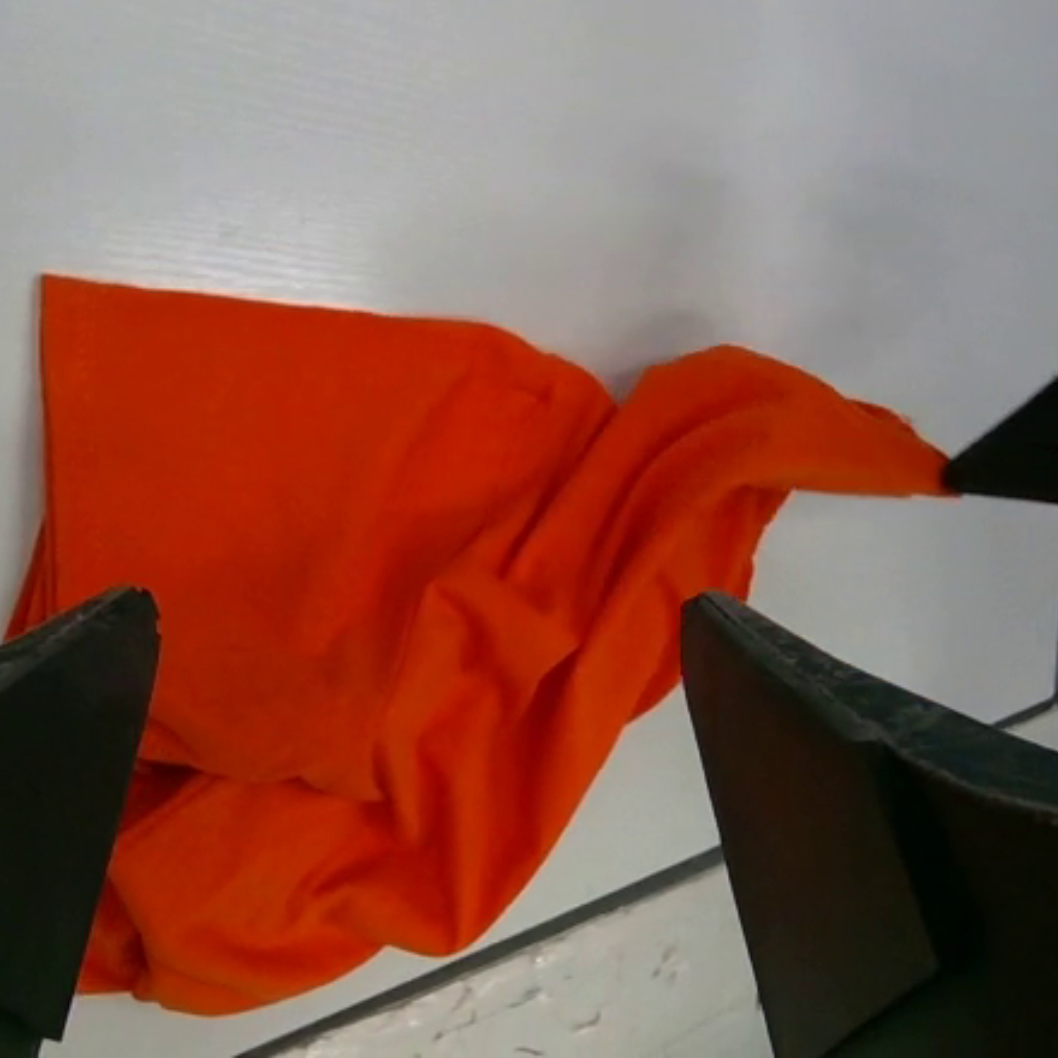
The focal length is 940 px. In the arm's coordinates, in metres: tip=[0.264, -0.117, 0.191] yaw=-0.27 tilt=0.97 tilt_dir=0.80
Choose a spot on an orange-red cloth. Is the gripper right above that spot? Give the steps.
Orange-red cloth: pixel (419, 554)
Where the gripper would land: (113, 510)
Error right in the image ≈ 0.109 m
Error up in the image ≈ -0.022 m
Image right, in the arm's axes = (cos(yaw), sin(yaw)) = (cos(-0.27), sin(-0.27)) = (0.964, -0.267)
Image up, in the arm's axes = (-sin(yaw), cos(yaw)) = (0.267, 0.964)
Move = error right * image right + error up * image up = 0.109 * (0.964, -0.267) + (-0.022) * (0.267, 0.964) = (0.099, -0.050) m
New position = tip + move = (0.264, -0.117) + (0.099, -0.050) = (0.363, -0.167) m
Distance to move = sqrt(0.099^2 + (-0.050)^2) = 0.111 m
Lined up (within 0.02 m)? 0.111 >= 0.02, so no
